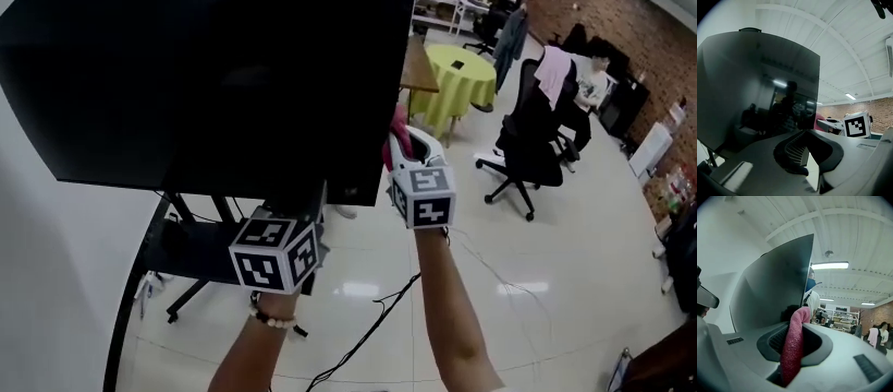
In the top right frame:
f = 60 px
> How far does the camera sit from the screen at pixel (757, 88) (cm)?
The depth is 18.8 centimeters.
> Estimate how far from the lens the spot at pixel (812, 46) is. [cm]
About 114.2 centimeters from the camera.
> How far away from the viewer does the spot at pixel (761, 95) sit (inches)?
The camera is 7.4 inches from the spot at pixel (761, 95).
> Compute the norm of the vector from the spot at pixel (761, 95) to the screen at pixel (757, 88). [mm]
Just about 28 millimeters.
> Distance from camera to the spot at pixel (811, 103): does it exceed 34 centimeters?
no
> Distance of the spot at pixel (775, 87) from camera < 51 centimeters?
yes
